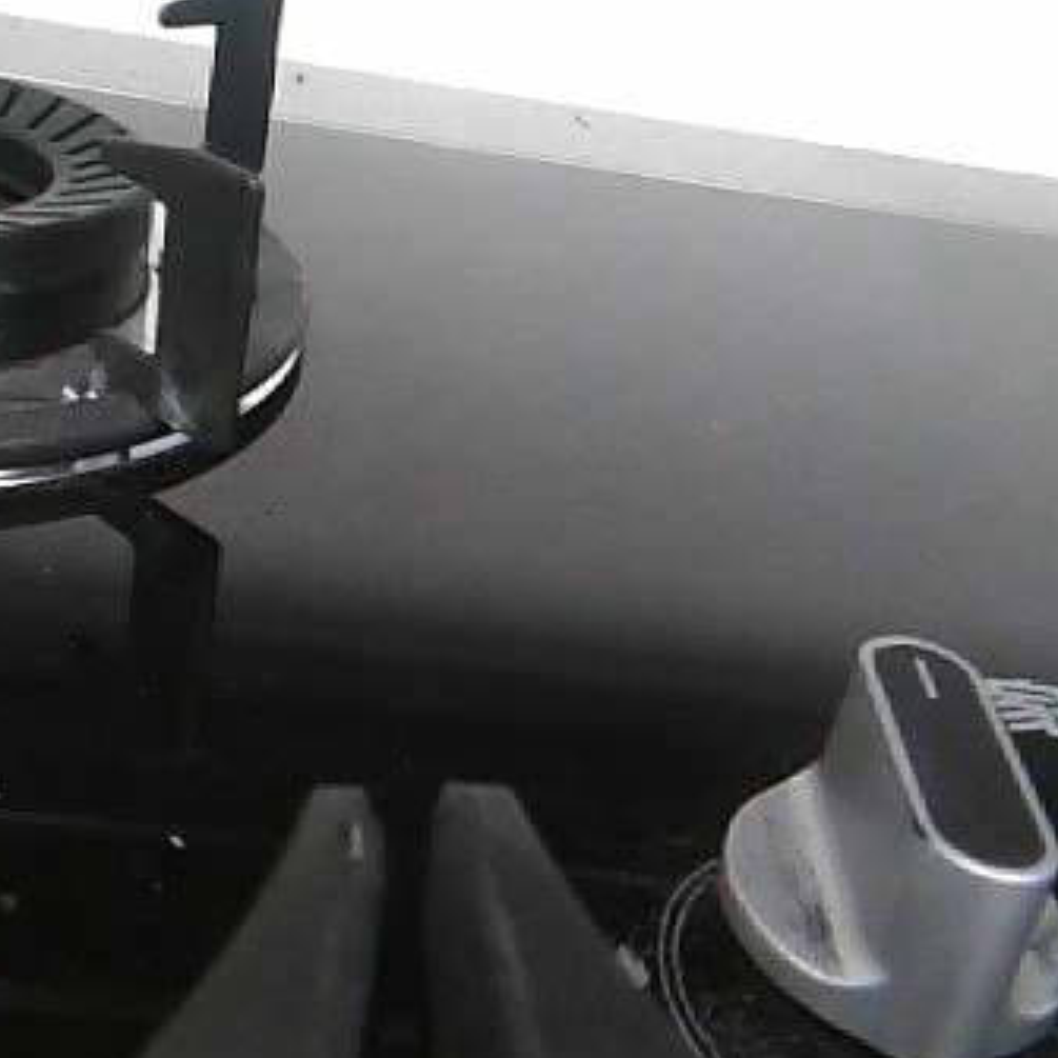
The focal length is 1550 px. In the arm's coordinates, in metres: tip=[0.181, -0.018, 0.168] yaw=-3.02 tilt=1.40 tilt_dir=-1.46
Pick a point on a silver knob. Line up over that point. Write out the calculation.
Silver knob: at (914, 851)
Spot straight below the gripper: below the picture
Offset right in the picture ≈ 0.058 m
Offset up in the picture ≈ 0.039 m
Picture right, in the arm's axes = (cos(yaw), sin(yaw)) = (cos(-3.02), sin(-3.02)) = (-0.993, -0.121)
Picture up, in the arm's axes = (-sin(yaw), cos(yaw)) = (0.121, -0.993)
Move = offset right * picture right + offset up * picture up = 0.058 * (-0.993, -0.121) + 0.039 * (0.121, -0.993) = (-0.053, -0.046) m
Target = tip + move = (0.181, -0.018) + (-0.053, -0.046) = (0.128, -0.064) m
Length of the move = sqrt((-0.053)^2 + (-0.046)^2) = 0.070 m
Lined up before moving (within 0.02 m)? 0.070 >= 0.02, so no
